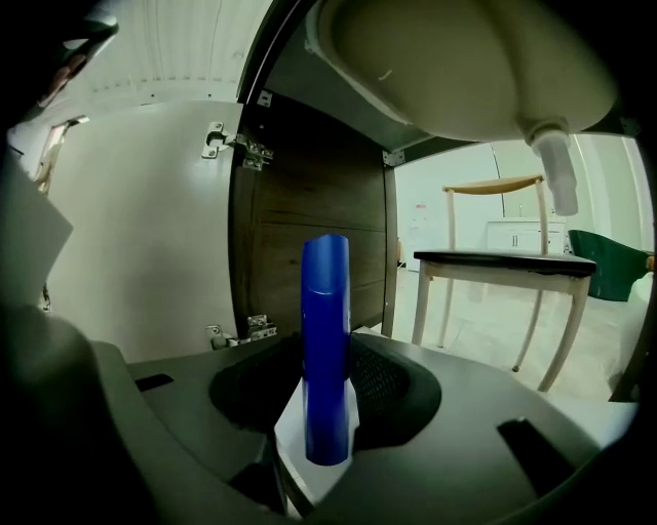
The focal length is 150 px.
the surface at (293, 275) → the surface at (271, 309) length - 6.7 cm
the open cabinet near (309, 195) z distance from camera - 26.9 cm
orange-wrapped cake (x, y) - No orange-wrapped cake in view
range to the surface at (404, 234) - 277.7 cm
